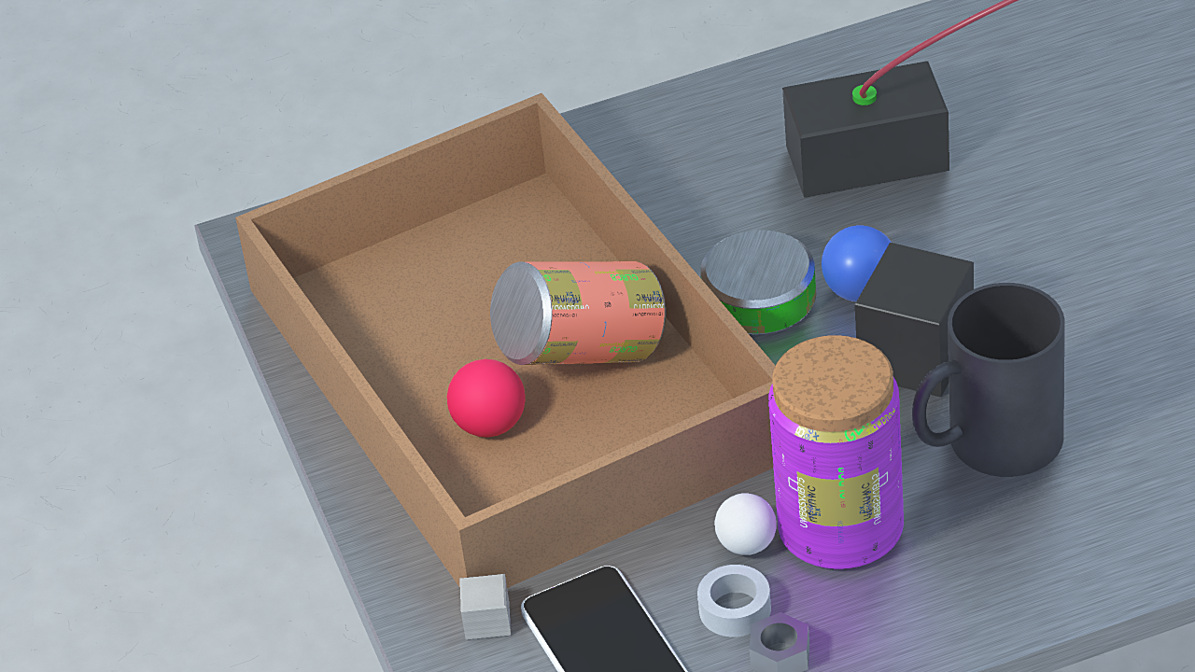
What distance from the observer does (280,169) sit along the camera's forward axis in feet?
12.188

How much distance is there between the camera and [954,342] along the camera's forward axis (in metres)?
2.394

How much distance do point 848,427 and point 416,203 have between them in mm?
509

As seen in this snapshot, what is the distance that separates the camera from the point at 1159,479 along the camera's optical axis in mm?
2438

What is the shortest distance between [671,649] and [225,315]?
129.7cm

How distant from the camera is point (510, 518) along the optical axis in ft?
7.793

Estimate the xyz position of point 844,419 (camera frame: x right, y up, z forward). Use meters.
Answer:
(0.163, -0.055, 2.300)

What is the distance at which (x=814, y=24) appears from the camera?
3.813 metres

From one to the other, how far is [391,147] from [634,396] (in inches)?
48.70

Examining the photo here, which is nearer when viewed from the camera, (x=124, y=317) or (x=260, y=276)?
(x=260, y=276)

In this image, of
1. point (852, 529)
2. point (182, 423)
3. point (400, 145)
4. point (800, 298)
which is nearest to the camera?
point (852, 529)

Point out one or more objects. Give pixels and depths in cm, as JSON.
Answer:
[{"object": "ball", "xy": [852, 259], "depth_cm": 255.5}]

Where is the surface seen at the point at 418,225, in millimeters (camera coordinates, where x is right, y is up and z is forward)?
(-138, 86, 2694)

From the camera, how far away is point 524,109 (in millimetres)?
2675

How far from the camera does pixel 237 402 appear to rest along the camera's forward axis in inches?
136.30

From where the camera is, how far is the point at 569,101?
12.320ft

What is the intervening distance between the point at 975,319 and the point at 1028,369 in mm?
79

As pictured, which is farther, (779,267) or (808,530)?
(779,267)
